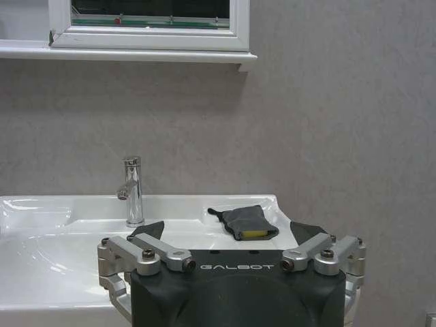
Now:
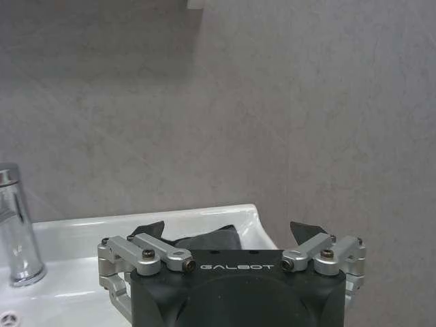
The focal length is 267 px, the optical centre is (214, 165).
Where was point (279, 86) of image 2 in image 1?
[294, 118]
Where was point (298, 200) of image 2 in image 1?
[306, 196]
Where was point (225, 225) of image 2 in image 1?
[255, 204]
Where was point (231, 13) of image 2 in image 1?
[265, 74]
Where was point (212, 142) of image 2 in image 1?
[249, 151]
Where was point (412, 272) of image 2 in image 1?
[398, 262]
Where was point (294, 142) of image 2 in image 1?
[304, 155]
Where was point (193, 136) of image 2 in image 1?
[237, 147]
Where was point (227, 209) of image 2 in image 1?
[256, 196]
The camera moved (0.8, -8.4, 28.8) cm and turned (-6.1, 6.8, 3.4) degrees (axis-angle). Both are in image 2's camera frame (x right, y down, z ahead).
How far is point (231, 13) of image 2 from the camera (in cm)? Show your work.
Match in image 1: (265, 74)
Lens distortion: small
Corrected for the turn = (265, 74) rotated by (6.1, -6.8, -3.4) degrees = (228, 41)
Shift in y = 41 - 13 = 28 px
Pixels from centre = 41 - 165 = -124 px
Depth = (focal length · move down - pixels from centre · move ahead) / shift = (267 · (-8.4) - (-124) · 28.8) / 28 = (-2242.8 - (-3571.2)) / 28 = 1328.4 / 28 = 47.4 cm
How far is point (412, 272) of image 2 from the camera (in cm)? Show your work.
Match in image 1: (398, 262)
Lens distortion: small
Corrected for the turn = (398, 262) rotated by (6.1, -6.8, -3.4) degrees = (354, 216)
Shift in x = 354 - 412 = -58 px
Pixels from centre = 354 - 214 = 140 px
Depth = (focal length · move right - pixels from centre · move ahead) / shift = (267 · 0.8 - 140 · 28.8) / (-58) = (213.6 - 4032) / (-58) = -3818.4 / (-58) = 65.8 cm
